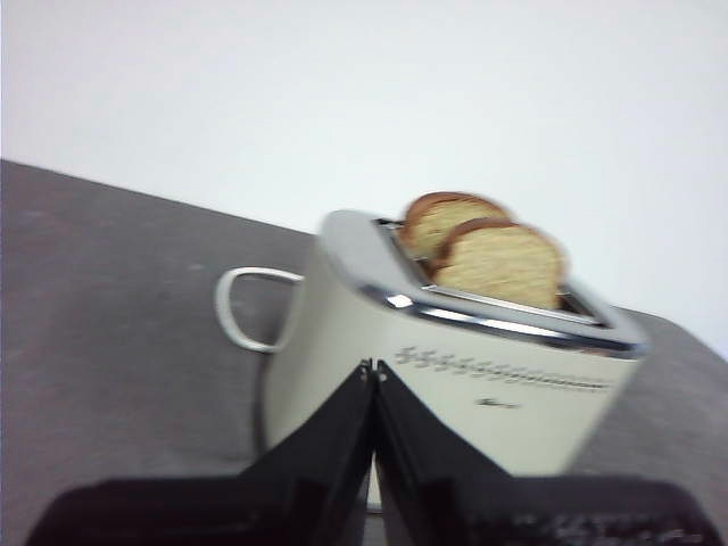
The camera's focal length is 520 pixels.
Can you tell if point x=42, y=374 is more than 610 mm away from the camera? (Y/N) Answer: N
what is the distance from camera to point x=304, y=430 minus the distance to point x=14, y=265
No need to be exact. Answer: -411 mm
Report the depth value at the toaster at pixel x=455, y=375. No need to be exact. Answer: 322 mm
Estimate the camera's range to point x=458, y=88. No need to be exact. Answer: 808 mm
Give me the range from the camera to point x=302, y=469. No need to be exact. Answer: 80 mm
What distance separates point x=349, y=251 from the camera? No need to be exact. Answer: 336 mm
